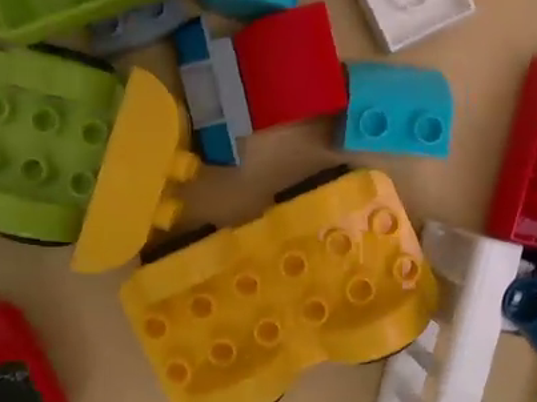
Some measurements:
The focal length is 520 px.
(1) Seen from the camera, in which direction would pushing the curved yellow block at <148, 159> sideways never bring it nearer to the teal block at <400, 105>: right or left?
Solution: left
(2) To centre the curved yellow block at <148, 159> in a zoomed-in view, which direction should the view window pan, left or right?
Solution: left
(3) Suppose the right side of the image were blacked out. Would the teal block at <400, 105> be hidden?
Solution: yes
